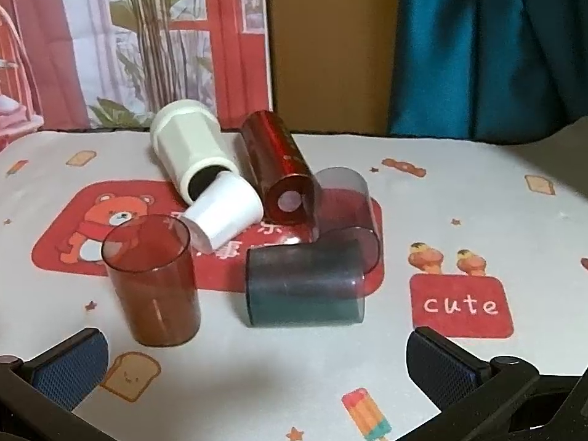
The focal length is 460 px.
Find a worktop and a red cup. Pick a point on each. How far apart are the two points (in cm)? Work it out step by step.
Worktop: pixel (556, 223), depth ≈ 45.7 cm
Red cup: pixel (282, 177), depth ≈ 46.4 cm
Difference in the image plane ≈ 32.6 cm
Depth difference = 46.4 − 45.7 = 0.7 cm
Straight-line distance = √(difference in the image plane² + depth difference²) = √(32.6² + 0.7²) = 32.6 cm
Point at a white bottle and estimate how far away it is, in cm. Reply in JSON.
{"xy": [187, 149], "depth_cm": 49.6}
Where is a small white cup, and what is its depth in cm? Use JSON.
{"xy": [225, 211], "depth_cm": 43.7}
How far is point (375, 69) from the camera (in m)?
0.66
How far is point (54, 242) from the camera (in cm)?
48.5
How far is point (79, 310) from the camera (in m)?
0.40
